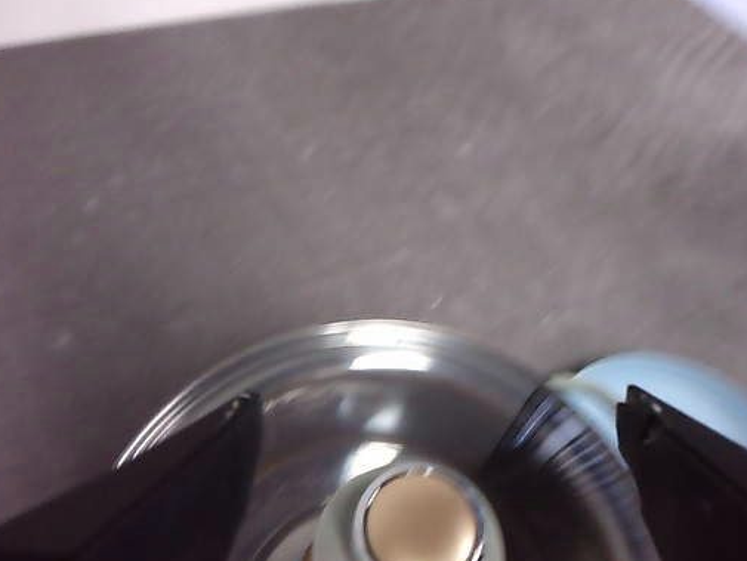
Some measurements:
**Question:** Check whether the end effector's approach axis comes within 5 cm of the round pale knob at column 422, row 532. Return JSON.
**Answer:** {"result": false}

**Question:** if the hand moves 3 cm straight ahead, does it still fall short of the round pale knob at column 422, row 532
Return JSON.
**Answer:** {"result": true}

